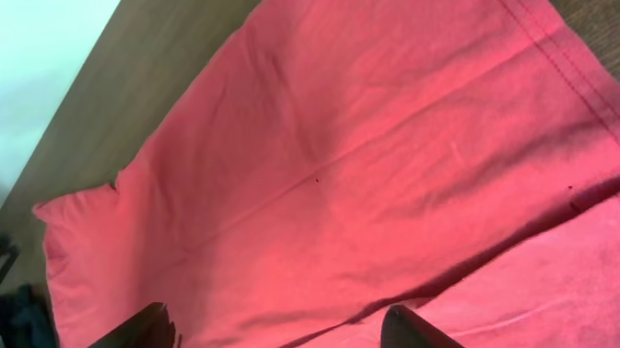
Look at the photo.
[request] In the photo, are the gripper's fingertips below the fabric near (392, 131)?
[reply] Yes.
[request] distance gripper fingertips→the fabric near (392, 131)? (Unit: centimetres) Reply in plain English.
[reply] Around 18.1 cm to the fabric near (392, 131).
